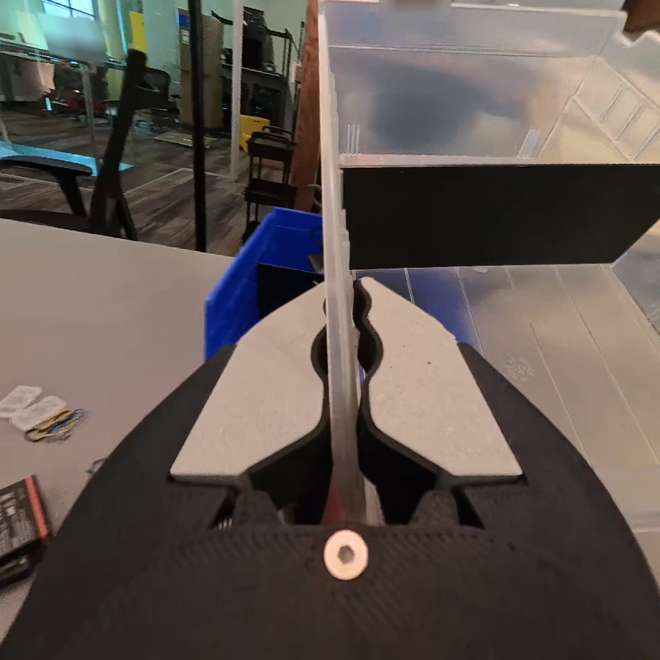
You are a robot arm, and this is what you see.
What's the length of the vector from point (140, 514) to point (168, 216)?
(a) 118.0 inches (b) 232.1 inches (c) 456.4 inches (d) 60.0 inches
a
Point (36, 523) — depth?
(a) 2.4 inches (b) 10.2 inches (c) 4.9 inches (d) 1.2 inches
b
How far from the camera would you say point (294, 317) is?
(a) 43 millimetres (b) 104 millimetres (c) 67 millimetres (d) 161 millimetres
b
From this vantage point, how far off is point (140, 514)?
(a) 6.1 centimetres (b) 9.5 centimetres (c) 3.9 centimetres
a
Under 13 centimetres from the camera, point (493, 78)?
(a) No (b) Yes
a
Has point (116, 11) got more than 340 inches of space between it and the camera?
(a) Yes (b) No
b
